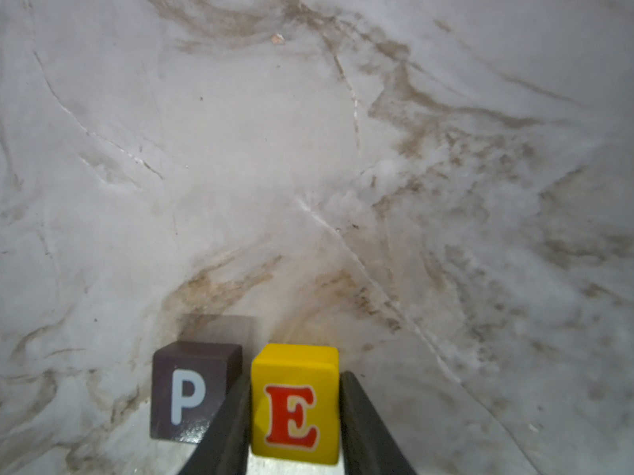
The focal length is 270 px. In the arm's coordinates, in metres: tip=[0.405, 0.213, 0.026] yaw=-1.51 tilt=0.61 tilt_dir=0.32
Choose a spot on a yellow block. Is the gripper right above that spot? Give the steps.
Yellow block: at (294, 405)
Where the gripper would land: (298, 388)
Offset right in the image ≈ 0.001 m
Offset up in the image ≈ -0.001 m
Image right, in the arm's axes = (cos(yaw), sin(yaw)) = (cos(-1.51), sin(-1.51)) = (0.061, -0.998)
Image up, in the arm's axes = (-sin(yaw), cos(yaw)) = (0.998, 0.061)
Move = offset right * image right + offset up * image up = 0.001 * (0.061, -0.998) + (-0.001) * (0.998, 0.061) = (-0.001, -0.001) m
Target = tip + move = (0.405, 0.213) + (-0.001, -0.001) = (0.404, 0.212) m
Length of the move = sqrt((-0.001)^2 + (-0.001)^2) = 0.001 m
Lined up (within 0.02 m)? 0.001 < 0.02, so yes
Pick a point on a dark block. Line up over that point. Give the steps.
Dark block: at (189, 391)
Where the gripper would land: (298, 388)
Offset right in the image ≈ -0.038 m
Offset up in the image ≈ -0.002 m
Image right, in the arm's axes = (cos(yaw), sin(yaw)) = (cos(-1.51), sin(-1.51)) = (0.061, -0.998)
Image up, in the arm's axes = (-sin(yaw), cos(yaw)) = (0.998, 0.061)
Move = offset right * image right + offset up * image up = -0.038 * (0.061, -0.998) + (-0.002) * (0.998, 0.061) = (-0.004, 0.038) m
Target = tip + move = (0.405, 0.213) + (-0.004, 0.038) = (0.401, 0.251) m
Length of the move = sqrt((-0.004)^2 + 0.038^2) = 0.038 m
Lined up before moving (within 0.02 m)? 0.038 >= 0.02, so no
